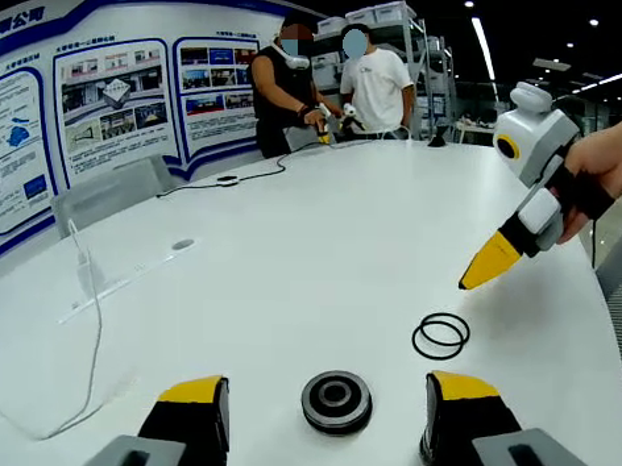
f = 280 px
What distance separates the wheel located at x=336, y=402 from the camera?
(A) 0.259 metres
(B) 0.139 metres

(B)

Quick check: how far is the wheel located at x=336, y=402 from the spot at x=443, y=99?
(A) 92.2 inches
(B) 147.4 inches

(B)

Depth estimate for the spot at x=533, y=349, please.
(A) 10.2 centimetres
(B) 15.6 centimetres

(B)

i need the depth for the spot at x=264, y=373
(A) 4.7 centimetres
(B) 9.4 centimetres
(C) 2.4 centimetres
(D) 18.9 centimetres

(D)

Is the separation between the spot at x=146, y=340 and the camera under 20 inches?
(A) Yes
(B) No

(A)

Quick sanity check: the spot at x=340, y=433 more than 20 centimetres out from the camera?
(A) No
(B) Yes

(A)

